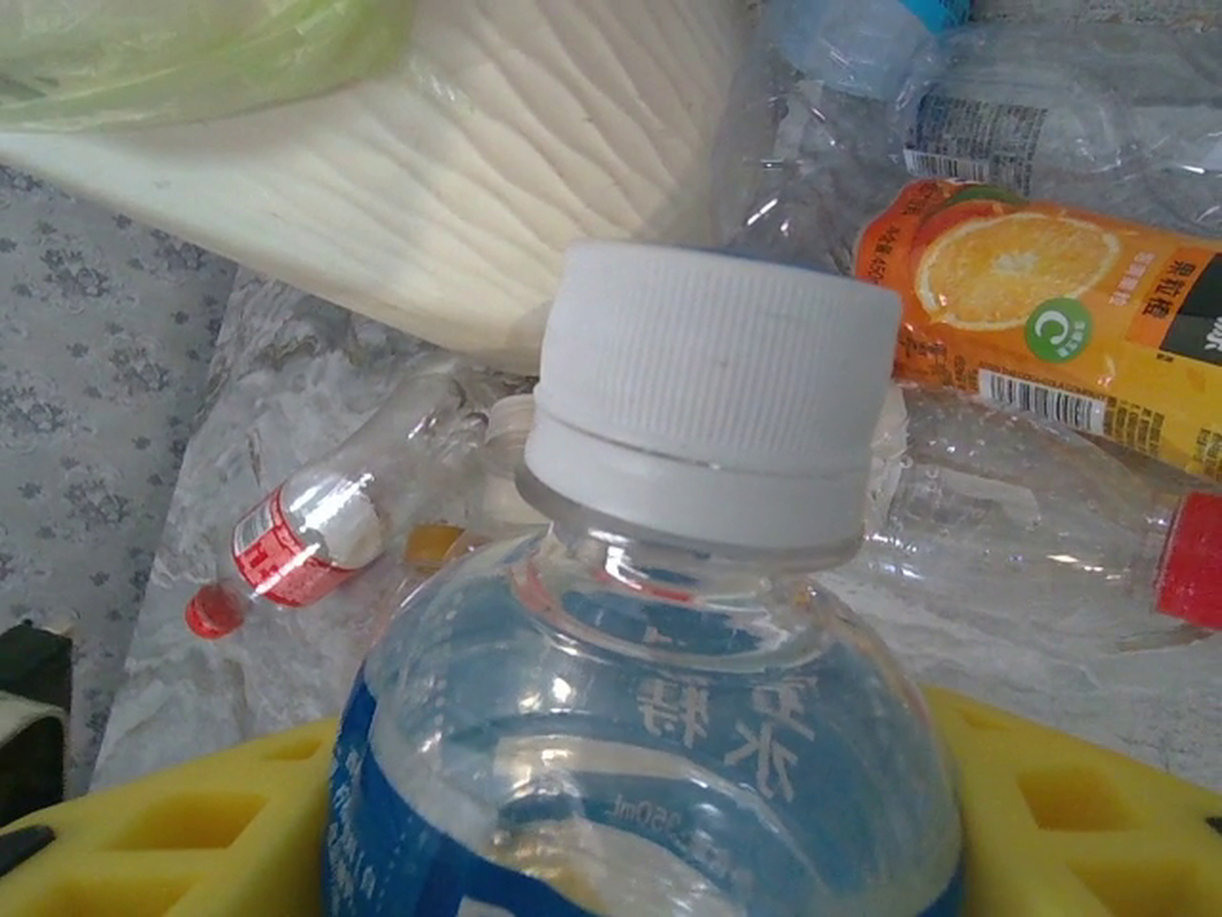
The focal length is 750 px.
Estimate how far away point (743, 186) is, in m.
0.279
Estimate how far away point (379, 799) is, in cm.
6.4
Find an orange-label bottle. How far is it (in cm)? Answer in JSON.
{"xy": [1062, 314], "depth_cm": 19.1}
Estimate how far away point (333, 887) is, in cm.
6.3
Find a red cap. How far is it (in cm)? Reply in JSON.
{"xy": [1190, 587], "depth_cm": 17.0}
